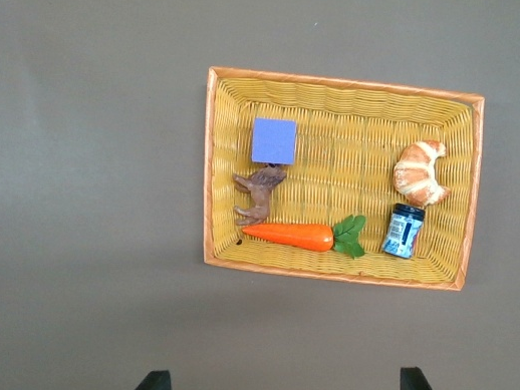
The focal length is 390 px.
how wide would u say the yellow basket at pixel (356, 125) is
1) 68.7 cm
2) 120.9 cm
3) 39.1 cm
3
